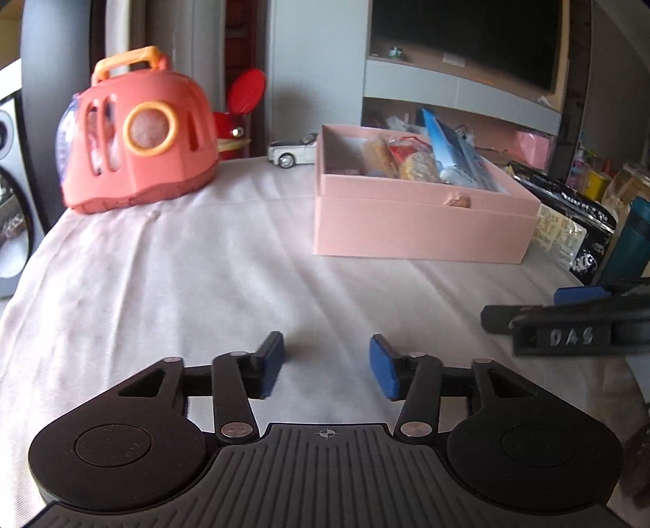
(1) Say the depth of the surface at (118, 427).
Solution: 0.052 metres
(2) Compute the depth of the surface at (120, 210) in camera coordinates.
Solution: 0.289 metres
(3) Which one's further back, the surface at (94, 211) or the surface at (353, 225)?
Solution: The surface at (94, 211)
(4) Can you tell me whether the surface at (142, 401) or the pink box at (423, 228) is closer to the camera?
Solution: The surface at (142, 401)
(5) Given the surface at (310, 81) and the surface at (463, 312), return the one closer to the camera.
Solution: The surface at (463, 312)
(6) dist the pink box at (423, 228) to the surface at (310, 81)?
Solution: 1.293 metres
(7) Compute the norm of the vector from the surface at (118, 427) to the surface at (142, 401).
Solution: 0.011 metres
